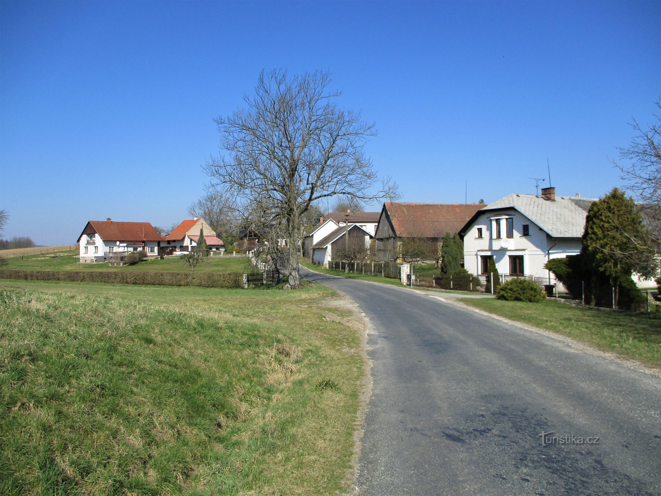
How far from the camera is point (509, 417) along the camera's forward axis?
22.3 ft

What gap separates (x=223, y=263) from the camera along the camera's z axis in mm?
60844

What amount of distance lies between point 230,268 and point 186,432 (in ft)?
159

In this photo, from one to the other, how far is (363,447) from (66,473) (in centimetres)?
347

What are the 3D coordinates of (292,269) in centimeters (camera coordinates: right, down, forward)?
(-248, 137, 2872)

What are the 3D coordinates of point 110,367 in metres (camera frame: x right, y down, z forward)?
(-3.17, 1.72, 6.41)

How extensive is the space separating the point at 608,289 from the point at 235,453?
22.5m

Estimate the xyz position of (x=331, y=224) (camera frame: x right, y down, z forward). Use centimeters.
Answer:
(16, -405, 7600)

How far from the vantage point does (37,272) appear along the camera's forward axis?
38000 mm

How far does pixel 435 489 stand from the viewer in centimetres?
478

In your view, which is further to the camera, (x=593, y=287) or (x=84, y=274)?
(x=84, y=274)

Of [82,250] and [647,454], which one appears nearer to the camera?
[647,454]

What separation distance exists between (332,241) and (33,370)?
55618 mm

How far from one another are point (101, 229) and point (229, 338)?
73.2m

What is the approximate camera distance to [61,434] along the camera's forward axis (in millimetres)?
4871

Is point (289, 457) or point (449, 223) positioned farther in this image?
point (449, 223)

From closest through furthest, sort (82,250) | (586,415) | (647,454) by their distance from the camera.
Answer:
(647,454) < (586,415) < (82,250)

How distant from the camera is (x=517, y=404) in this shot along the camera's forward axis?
289 inches

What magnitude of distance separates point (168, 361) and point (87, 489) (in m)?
3.15

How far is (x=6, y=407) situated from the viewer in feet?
16.0

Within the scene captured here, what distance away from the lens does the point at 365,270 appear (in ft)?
154

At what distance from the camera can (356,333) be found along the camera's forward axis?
1460cm

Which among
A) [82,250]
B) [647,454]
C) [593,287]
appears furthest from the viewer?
[82,250]
